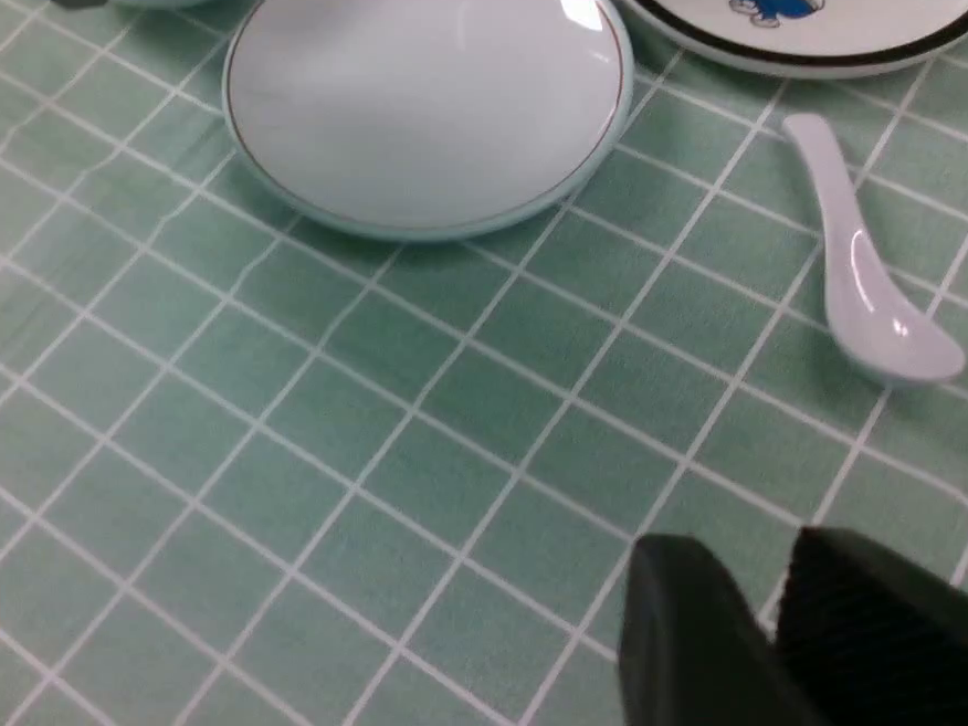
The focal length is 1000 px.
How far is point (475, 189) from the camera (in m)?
0.426
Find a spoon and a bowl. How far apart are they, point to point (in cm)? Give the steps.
Spoon: at (892, 340), depth ≈ 37.4 cm
Bowl: at (430, 72), depth ≈ 46.8 cm
Gap across the image ≈ 20.9 cm
Depth gap = 46.8 - 37.4 = 9.4 cm
Total distance = sqrt(gap across the image^2 + depth gap^2) = sqrt(20.9^2 + 9.4^2) = 22.9 cm
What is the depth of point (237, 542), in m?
0.379
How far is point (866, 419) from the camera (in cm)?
38.3
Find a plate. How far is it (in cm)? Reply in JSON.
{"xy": [793, 3], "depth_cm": 47.1}
